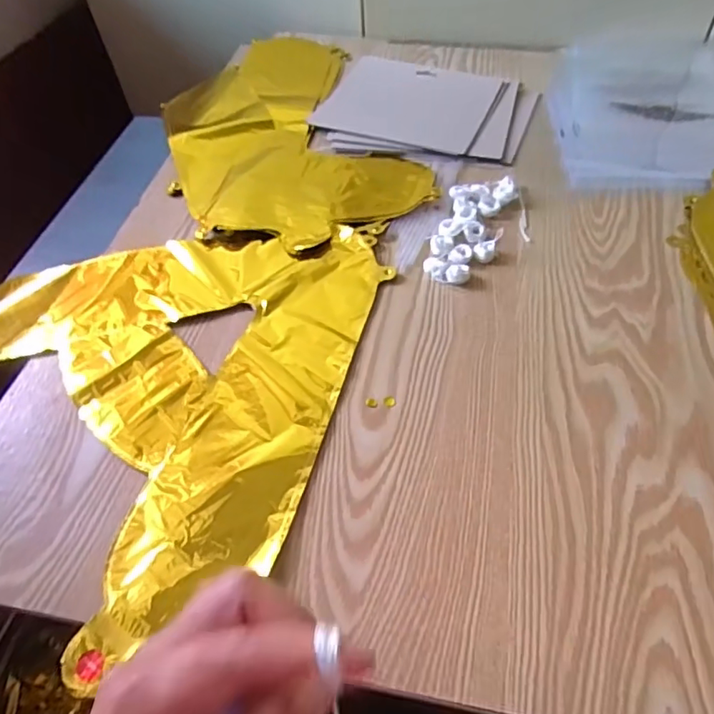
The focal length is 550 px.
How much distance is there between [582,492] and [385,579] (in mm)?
144

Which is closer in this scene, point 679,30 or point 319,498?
point 319,498

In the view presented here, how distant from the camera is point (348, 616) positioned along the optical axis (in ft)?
1.08

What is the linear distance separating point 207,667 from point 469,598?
20.1 cm

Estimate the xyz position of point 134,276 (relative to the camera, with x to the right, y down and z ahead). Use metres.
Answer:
(-0.212, -0.077, 0.525)

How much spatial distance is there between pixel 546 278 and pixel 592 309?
0.05 metres

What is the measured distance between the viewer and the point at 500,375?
43.5 cm

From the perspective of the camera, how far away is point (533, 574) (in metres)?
0.34

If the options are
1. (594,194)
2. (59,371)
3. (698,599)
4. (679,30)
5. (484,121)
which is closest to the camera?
(698,599)

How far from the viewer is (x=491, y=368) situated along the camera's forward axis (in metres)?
0.44

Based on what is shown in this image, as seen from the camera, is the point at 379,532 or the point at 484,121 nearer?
the point at 379,532

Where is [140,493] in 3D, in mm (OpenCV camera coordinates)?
(-150, 95, 383)

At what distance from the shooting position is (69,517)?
0.38m

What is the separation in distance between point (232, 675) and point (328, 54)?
0.82m

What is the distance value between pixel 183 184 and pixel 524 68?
49.0 cm

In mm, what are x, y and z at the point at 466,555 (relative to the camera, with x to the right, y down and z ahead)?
(69, 125, 348)

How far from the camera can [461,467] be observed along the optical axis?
38.7cm

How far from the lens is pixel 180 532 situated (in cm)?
36.1

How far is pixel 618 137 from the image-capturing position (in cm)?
63.2

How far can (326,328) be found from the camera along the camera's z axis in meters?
0.47

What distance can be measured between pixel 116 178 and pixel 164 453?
0.41m

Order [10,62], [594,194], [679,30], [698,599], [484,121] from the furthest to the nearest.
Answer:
[10,62] > [679,30] > [484,121] > [594,194] > [698,599]

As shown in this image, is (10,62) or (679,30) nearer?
(679,30)
